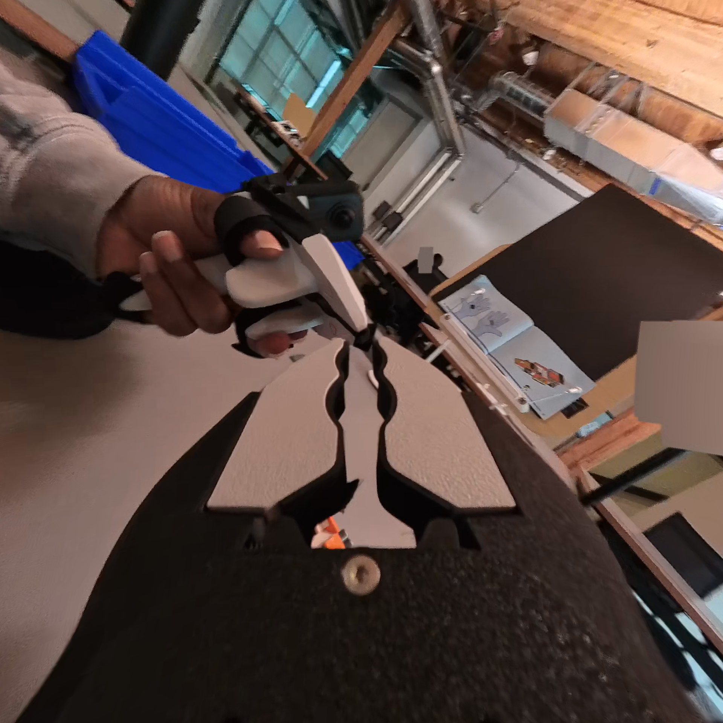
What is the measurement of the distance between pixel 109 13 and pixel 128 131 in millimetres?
830

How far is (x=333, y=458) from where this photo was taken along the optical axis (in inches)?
2.89

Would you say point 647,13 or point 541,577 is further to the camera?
point 647,13

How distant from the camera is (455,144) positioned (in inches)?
183.20

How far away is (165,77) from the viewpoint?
68.1cm

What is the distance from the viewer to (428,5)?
10.711 ft

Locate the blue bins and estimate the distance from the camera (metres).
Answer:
(164, 117), 0.422 metres

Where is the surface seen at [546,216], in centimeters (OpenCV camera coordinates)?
(256.6, -200.7, 420.5)

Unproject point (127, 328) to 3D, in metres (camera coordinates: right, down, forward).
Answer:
(-0.197, -0.027, 0.256)

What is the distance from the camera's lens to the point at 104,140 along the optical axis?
0.191 meters

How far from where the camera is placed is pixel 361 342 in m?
0.149

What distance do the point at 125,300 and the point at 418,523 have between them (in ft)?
0.643

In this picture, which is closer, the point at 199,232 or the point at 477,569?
the point at 477,569

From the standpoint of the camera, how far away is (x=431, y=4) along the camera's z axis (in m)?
3.291

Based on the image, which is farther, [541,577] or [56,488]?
[56,488]

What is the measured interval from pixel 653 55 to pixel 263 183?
400.6cm

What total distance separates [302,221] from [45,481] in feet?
0.620

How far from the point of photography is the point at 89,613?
48 mm
